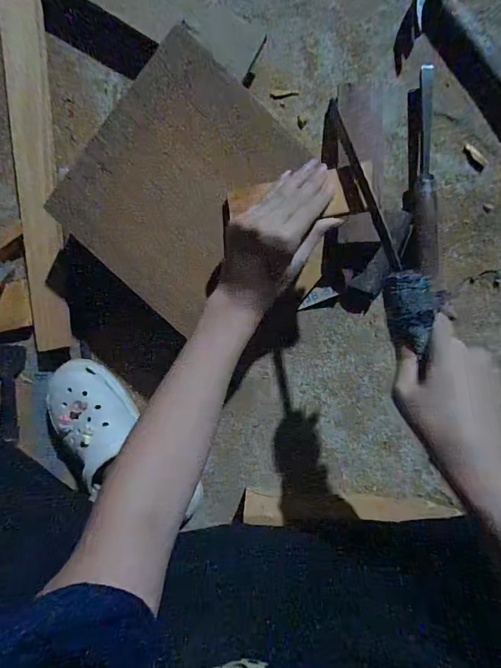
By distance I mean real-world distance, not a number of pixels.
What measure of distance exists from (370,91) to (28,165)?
411 millimetres

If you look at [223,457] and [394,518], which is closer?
[394,518]

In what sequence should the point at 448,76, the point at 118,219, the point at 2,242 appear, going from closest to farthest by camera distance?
the point at 118,219 → the point at 448,76 → the point at 2,242

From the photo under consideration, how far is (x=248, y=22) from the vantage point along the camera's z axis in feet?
1.472

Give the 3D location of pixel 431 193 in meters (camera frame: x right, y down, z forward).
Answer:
(0.211, -0.163, 0.444)

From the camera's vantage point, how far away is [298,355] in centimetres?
49.8

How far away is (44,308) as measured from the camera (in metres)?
0.478

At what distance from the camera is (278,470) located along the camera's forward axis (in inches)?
20.42

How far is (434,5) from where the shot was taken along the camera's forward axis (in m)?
0.423

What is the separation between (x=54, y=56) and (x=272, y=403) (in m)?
0.504

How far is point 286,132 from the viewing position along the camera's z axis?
1.521 ft

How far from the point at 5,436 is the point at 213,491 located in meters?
0.295

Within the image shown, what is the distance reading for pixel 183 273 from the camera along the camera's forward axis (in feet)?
1.288

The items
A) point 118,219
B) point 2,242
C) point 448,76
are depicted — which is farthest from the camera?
point 2,242

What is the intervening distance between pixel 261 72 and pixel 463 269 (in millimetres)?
341

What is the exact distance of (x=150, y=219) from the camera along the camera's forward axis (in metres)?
0.388

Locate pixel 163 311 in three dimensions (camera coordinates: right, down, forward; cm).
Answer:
(-9.0, -2.4, 39.5)

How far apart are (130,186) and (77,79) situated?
0.705 feet

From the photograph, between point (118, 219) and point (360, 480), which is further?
point (360, 480)

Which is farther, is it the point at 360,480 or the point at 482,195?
the point at 360,480

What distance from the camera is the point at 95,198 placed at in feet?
1.240

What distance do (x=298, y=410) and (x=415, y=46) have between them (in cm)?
45.9

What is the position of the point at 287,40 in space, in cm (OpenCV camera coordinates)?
(4.4, -34.7, 45.1)
